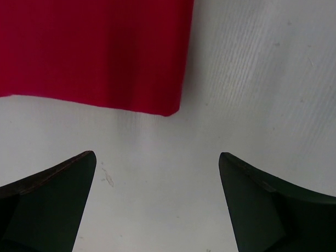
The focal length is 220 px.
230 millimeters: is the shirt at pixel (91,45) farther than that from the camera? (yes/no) no
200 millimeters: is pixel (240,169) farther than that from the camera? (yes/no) no
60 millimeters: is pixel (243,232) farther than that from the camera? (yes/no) yes
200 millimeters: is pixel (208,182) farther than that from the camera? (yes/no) yes
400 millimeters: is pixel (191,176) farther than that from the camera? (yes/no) no
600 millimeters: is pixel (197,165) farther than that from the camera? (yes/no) no
